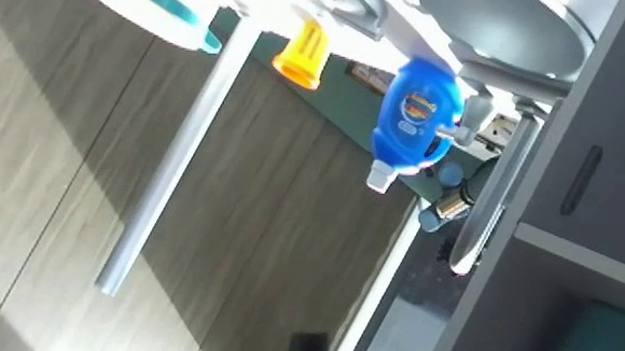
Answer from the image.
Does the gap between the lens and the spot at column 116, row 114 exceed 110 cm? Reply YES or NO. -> YES.
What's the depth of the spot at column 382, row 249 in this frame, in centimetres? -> 337.7 cm.
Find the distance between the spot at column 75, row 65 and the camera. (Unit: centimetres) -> 230.3 cm.
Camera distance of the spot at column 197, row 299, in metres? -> 2.834 m.
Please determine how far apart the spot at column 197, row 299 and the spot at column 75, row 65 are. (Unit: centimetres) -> 94.5 cm.
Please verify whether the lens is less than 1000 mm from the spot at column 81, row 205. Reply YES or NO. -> NO.
